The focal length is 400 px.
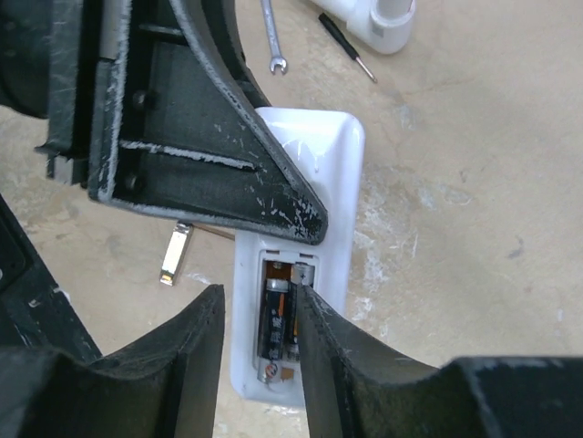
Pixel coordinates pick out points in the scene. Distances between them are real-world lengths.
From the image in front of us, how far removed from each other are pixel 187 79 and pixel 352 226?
3.23 inches

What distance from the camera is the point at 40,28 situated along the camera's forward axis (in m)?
0.135

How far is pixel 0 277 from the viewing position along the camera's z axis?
0.369m

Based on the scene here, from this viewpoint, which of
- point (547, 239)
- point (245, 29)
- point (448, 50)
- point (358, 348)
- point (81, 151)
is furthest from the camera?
point (245, 29)

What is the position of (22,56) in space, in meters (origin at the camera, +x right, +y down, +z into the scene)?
(-0.099, -0.060, 0.138)

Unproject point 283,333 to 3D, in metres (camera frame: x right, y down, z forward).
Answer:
(-0.003, 0.047, 0.164)

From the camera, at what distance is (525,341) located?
307 millimetres

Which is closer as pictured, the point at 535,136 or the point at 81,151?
the point at 81,151

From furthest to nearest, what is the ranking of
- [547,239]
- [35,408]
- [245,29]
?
[245,29]
[547,239]
[35,408]

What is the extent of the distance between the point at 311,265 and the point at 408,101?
0.775 feet

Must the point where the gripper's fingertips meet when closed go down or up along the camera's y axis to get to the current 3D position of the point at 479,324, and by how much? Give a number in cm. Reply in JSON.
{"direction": "down", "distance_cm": 5.3}

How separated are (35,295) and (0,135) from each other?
6.91 inches

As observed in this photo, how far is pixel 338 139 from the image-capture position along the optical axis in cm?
14.7

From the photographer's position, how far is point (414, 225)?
0.329 meters

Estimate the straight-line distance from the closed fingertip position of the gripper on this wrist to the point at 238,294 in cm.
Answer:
2.2

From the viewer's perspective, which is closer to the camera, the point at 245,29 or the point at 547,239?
the point at 547,239

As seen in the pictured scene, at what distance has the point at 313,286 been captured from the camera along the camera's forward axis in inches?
6.28

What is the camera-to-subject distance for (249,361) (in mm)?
170

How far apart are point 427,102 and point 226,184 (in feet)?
0.829

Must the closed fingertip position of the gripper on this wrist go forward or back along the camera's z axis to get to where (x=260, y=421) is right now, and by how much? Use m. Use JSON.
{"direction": "forward", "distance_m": 0.179}

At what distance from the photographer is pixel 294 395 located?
17.0cm

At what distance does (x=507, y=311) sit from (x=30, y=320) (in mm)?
426

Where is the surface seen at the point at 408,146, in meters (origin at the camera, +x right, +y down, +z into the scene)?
(0.097, -0.060, 0.337)

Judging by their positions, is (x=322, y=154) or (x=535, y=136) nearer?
(x=322, y=154)

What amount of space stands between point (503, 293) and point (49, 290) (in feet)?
1.324

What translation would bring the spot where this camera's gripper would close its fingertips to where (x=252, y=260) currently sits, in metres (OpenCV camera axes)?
(-0.004, -0.011, 0.013)

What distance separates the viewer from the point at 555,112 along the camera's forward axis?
0.325 metres
